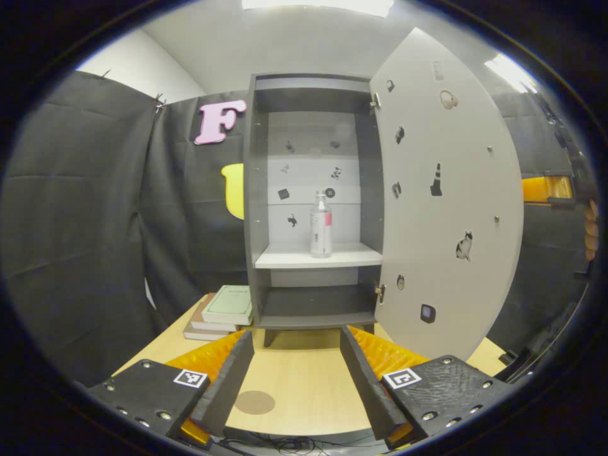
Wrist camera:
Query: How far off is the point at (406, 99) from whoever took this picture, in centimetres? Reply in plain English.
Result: The z-distance from the camera to the point at (406, 99) is 30.5 centimeters.
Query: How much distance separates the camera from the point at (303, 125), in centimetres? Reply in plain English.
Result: The point at (303, 125) sits 75.6 centimeters from the camera.
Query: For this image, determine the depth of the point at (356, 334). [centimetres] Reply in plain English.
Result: The distance between the lens and the point at (356, 334) is 13.0 centimeters.
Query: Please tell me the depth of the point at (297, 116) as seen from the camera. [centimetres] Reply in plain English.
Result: Relative to the camera, the point at (297, 116) sits at a depth of 75.1 centimeters.
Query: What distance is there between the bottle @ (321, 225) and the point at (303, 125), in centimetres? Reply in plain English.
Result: From the bottle @ (321, 225) to the point at (303, 125) it is 52.8 centimeters.
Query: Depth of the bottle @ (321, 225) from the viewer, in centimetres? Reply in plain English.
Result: The distance between the lens and the bottle @ (321, 225) is 56.2 centimeters.
